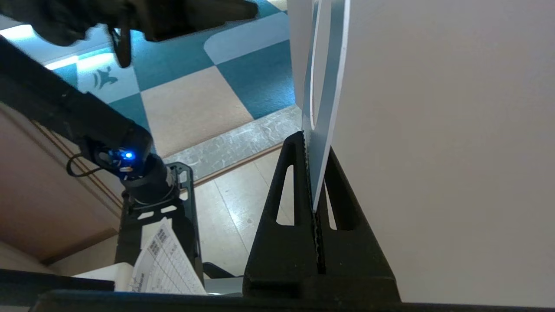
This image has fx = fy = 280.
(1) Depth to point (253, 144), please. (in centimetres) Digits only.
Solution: 139.1
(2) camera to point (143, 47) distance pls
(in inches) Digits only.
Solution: 92.1
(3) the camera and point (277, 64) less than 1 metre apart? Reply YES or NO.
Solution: NO.
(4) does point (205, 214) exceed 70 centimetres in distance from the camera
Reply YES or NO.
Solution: YES.
